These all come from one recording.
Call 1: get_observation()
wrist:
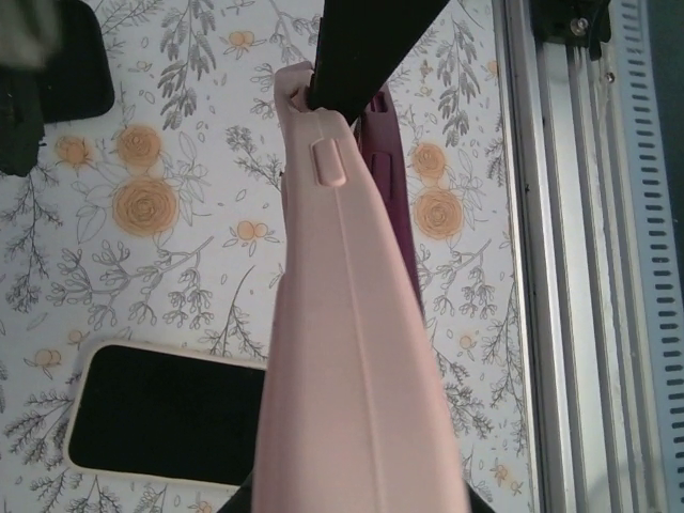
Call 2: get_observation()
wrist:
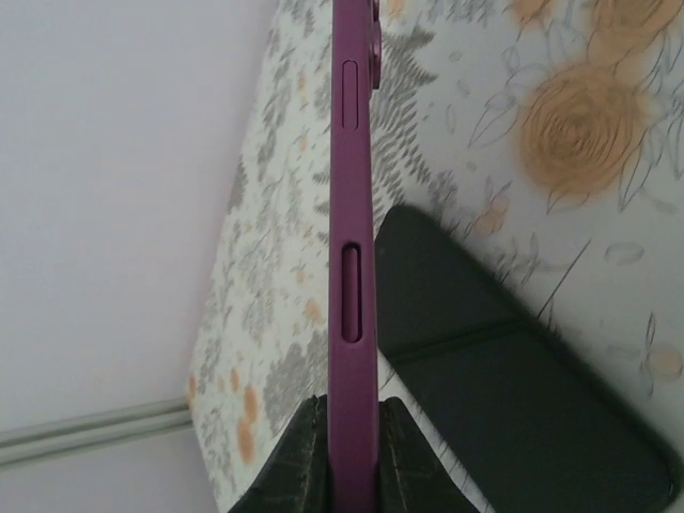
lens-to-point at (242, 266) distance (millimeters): 401
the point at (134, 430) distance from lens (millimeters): 557
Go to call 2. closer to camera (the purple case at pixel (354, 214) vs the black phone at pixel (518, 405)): purple case
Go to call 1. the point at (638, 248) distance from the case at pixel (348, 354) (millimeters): 405
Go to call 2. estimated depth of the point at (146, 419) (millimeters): 569
